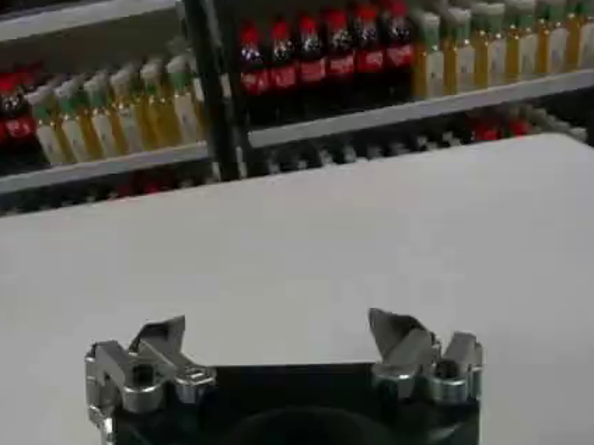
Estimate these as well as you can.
How far away from the viewer does the bench located at [376, 242] sit? No need to be exact.
476 mm
Guess how far the spot at pixel [349, 88] is from the lens. No need to be exact.
1180 mm
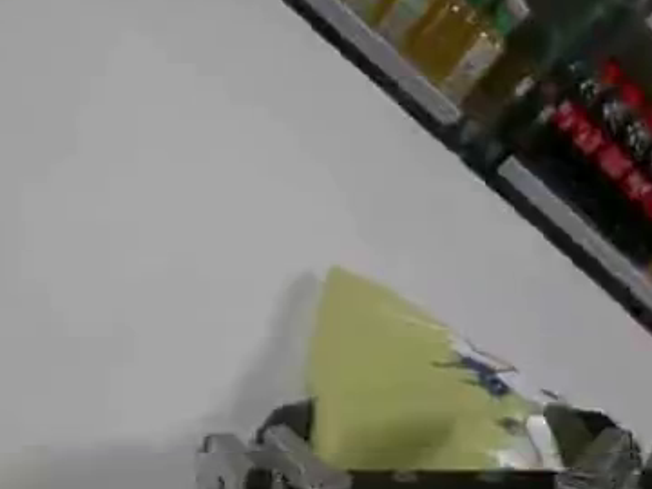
How far away from the viewer does the spot at pixel [133, 105] sit? No need to be exact.
271 mm
Guess how far the spot at pixel [249, 46] is from the lens. No need to be exact.
388 mm
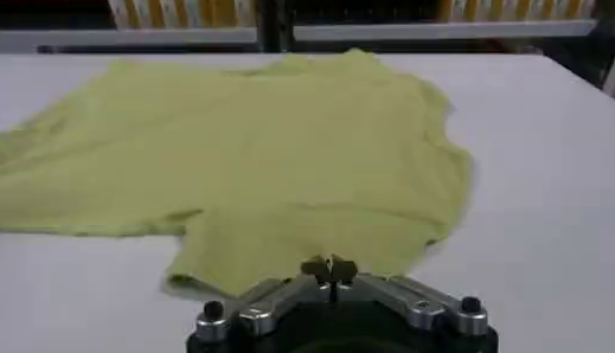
How far away from the viewer does the spot at pixel [209, 184] sit? No need to be exact.
358 mm
Guess how far the yellow-green cloth located at [281, 173] is from the lens. No need to be exact.
370 mm
